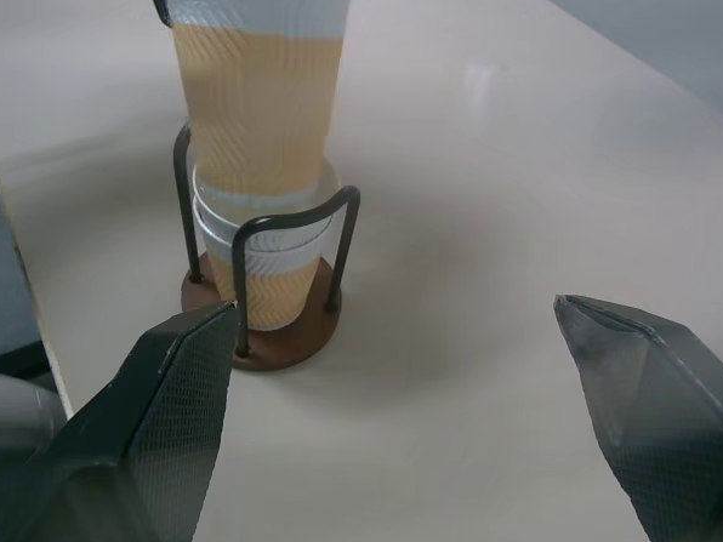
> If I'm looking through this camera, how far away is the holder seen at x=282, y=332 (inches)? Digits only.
11.4
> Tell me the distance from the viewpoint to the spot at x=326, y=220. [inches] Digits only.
8.8
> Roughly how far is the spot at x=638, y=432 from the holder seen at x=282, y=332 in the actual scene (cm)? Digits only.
23.2
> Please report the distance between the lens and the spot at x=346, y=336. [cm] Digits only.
30.3
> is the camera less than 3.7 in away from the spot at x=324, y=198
no
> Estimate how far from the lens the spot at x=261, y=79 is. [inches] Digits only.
6.3
